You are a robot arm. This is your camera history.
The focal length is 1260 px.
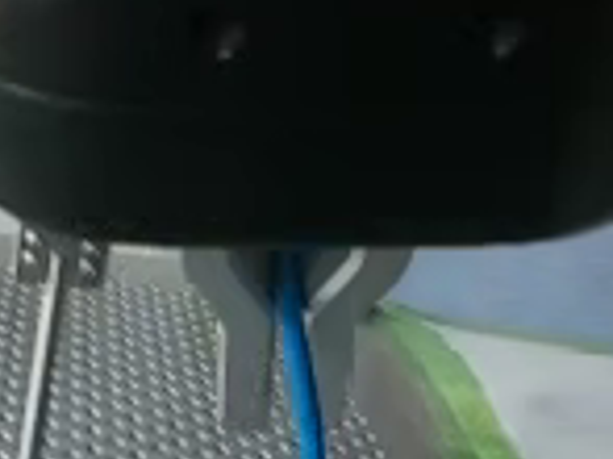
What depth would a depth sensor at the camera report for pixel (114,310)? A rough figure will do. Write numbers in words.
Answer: seven hundred twenty-four millimetres
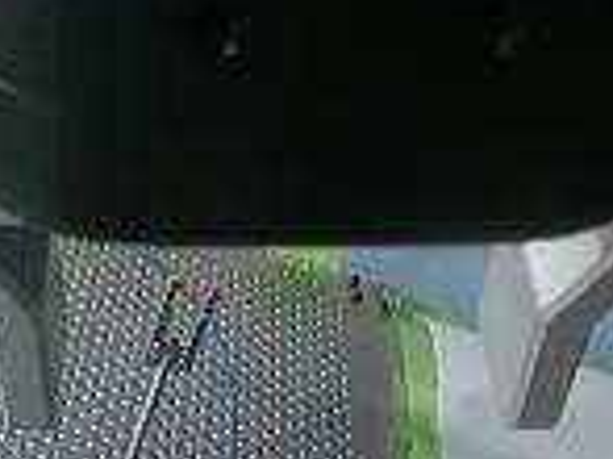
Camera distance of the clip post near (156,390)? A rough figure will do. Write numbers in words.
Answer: eight hundred nine millimetres
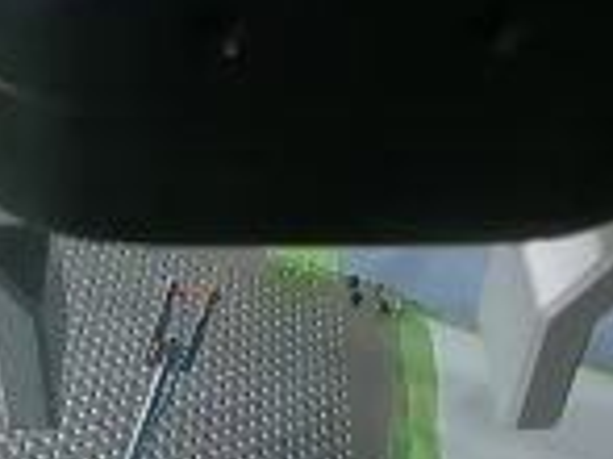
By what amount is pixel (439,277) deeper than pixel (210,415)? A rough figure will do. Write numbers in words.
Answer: four hundred six millimetres
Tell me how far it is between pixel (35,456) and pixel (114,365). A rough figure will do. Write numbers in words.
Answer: one hundred forty millimetres
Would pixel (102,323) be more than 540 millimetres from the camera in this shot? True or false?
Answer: true
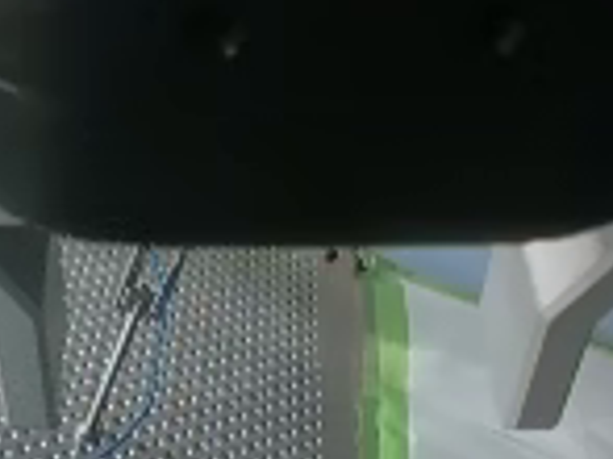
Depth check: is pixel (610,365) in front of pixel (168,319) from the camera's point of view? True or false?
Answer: false
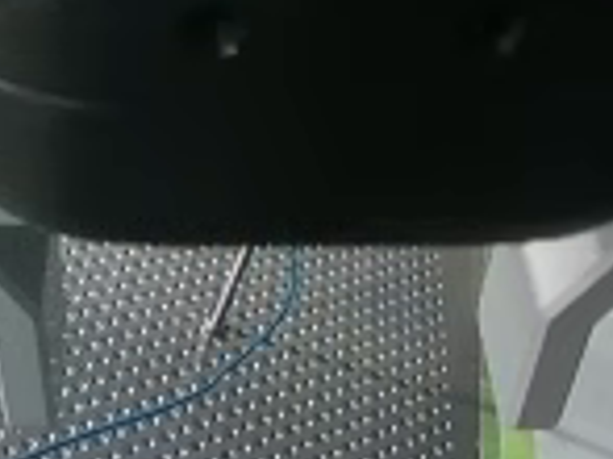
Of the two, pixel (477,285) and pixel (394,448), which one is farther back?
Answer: pixel (477,285)
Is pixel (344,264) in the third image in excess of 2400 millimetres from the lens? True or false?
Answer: false
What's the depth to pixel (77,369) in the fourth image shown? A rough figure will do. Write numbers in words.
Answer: eight hundred ninety-three millimetres
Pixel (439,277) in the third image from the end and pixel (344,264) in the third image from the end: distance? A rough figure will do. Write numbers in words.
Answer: one hundred fifty-three millimetres
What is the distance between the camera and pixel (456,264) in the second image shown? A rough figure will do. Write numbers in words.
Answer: one thousand three hundred seventy-seven millimetres
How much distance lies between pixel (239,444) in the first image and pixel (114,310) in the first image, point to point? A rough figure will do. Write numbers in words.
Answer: one hundred sixty-nine millimetres
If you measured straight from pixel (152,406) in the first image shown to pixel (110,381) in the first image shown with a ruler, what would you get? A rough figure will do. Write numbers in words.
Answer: thirty-one millimetres
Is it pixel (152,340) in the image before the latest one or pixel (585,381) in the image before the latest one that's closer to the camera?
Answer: pixel (152,340) in the image before the latest one
